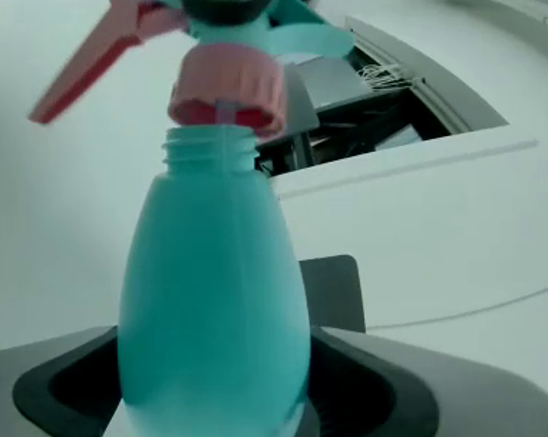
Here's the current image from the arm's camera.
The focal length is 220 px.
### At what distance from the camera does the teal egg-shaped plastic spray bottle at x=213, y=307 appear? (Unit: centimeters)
I'd say 6.2 cm.

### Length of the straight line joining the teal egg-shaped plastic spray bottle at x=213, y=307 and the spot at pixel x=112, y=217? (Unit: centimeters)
22.4 cm

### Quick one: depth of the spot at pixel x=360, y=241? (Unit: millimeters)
The spot at pixel x=360, y=241 sits about 625 mm away.

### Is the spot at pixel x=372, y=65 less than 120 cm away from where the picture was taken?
No.

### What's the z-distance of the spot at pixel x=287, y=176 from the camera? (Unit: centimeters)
The depth is 81.6 cm.

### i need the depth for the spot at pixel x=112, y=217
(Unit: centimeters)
It's about 20.7 cm away.

